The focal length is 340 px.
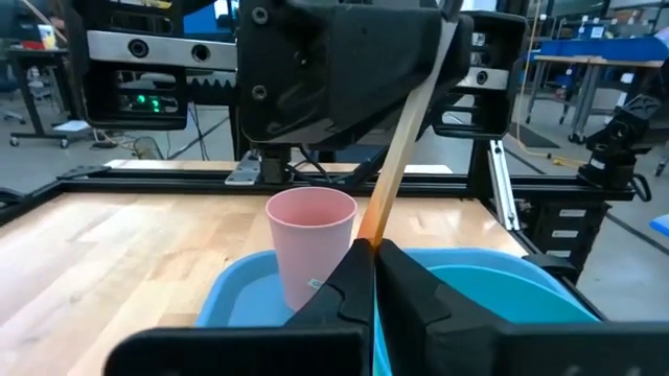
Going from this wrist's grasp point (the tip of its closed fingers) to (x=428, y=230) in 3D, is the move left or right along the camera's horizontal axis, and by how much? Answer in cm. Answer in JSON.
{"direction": "right", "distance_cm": 12.5}

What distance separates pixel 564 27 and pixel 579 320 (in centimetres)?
529.0

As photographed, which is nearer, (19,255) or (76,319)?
(76,319)

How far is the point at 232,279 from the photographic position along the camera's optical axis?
0.360 m

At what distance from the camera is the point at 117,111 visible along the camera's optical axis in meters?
0.129

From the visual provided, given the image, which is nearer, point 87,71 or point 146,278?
point 87,71

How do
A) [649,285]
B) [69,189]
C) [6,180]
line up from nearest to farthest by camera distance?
1. [69,189]
2. [649,285]
3. [6,180]

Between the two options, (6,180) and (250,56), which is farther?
(6,180)

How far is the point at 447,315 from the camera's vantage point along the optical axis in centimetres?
6.0

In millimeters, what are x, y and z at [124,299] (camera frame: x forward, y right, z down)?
(351, -223, 113)

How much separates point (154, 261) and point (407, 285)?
42.1 cm

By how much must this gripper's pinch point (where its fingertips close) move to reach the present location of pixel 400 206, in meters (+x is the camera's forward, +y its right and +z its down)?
(0.472, 0.099, 0.006)

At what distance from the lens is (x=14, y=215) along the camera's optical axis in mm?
501

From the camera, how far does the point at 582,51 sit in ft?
12.230

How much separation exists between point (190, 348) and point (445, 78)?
0.314 ft

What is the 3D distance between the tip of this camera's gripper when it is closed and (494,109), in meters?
0.102

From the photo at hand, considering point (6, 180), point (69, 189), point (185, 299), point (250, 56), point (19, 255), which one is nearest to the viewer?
point (250, 56)

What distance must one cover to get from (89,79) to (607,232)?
9.470ft

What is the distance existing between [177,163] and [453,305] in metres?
0.787

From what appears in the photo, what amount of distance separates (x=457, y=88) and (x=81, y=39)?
0.495 feet

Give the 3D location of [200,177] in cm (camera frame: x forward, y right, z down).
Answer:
(64.2, -26.1, -2.8)

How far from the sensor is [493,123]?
16.3 cm

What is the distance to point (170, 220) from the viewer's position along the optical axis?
1.674 ft

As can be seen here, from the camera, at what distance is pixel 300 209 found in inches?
13.61

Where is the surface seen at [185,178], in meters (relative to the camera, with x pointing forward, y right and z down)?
(0.639, -0.288, -0.026)

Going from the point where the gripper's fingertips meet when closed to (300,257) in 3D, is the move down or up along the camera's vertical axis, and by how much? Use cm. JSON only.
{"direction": "down", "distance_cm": 3.9}

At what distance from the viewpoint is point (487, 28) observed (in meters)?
0.149
